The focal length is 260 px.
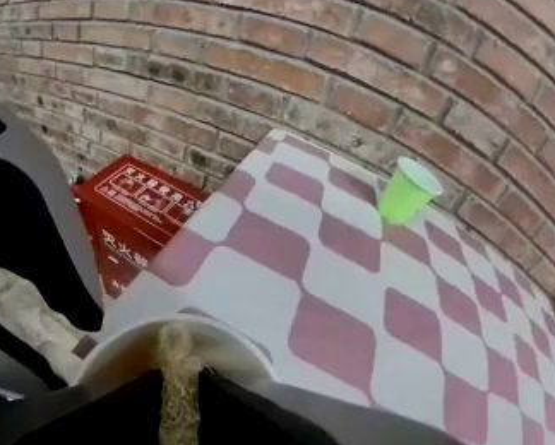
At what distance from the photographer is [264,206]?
1.056ft

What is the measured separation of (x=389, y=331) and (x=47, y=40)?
1.00m

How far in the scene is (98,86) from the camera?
536mm

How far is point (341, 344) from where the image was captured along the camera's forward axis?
229 millimetres

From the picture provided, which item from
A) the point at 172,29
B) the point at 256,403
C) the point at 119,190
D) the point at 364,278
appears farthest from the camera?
the point at 119,190

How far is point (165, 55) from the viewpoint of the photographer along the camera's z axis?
467 millimetres

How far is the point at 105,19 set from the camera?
0.43 m

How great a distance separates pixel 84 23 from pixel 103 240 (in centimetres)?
58.2

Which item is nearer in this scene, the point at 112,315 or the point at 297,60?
the point at 112,315

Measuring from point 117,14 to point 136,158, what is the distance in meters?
0.37

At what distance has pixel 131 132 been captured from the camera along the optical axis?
1.968ft

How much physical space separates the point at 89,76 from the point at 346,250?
73.0 centimetres

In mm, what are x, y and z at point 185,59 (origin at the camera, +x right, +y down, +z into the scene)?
(-162, -339, 465)

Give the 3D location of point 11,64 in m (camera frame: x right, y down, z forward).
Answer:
(-0.866, -0.617, 0.524)

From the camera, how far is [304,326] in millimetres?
227

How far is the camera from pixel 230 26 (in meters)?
0.42

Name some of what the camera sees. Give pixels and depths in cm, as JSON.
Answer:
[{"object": "scrubbing sponge", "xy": [180, 394], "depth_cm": 9.0}]
